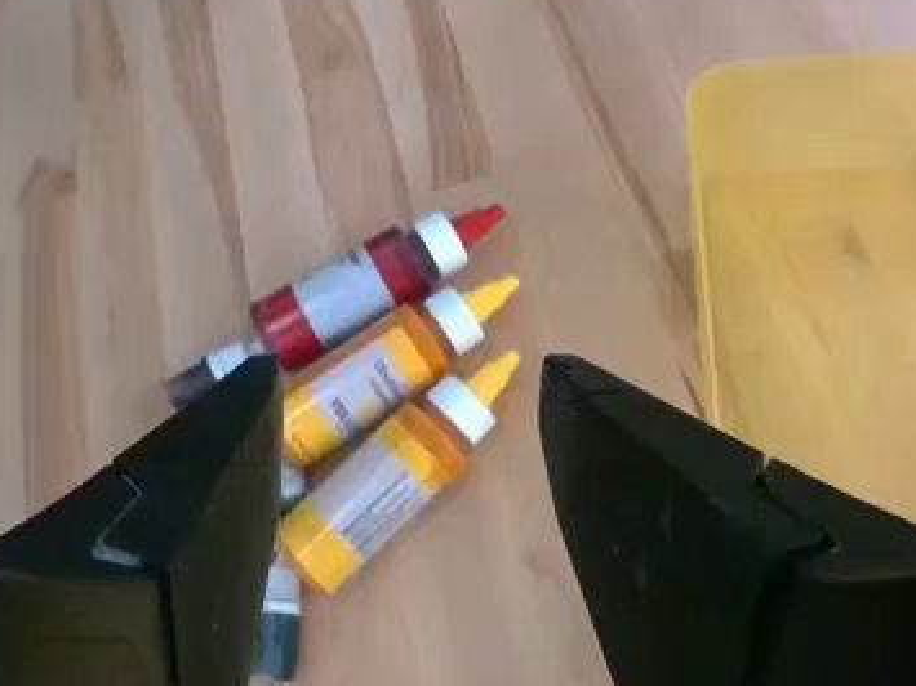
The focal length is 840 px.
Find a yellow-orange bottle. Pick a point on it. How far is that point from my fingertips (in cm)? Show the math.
Where the fingertips would meet: pixel (429, 399), depth ≈ 10.9 cm
Yellow-orange bottle: pixel (372, 493), depth ≈ 31.7 cm
Ahead = object depth - fingertip depth = 31.7 - 10.9 = 20.8 cm
Right of the fingertips ≈ -0.1 cm
Down from the fingertips ≈ 7.1 cm
Total distance = √(ahead² + right² + down²) = √(20.8² + (-0.1)² + 7.1²) = 22.0 cm
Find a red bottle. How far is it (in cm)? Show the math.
Pixel: (380, 277)
Opposite edges: (169, 394), (501, 212)
Size in the image = √((501 - 169)² + (394 - 212)²) = 379 px
Actual size ≈ 16.9 cm
Distance from the camera = focal length · actual size / size in the image = 840 · 16.9 / 379 = 37.5 cm
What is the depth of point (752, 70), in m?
0.318
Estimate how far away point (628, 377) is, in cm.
34.5
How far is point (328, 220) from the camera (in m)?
0.415
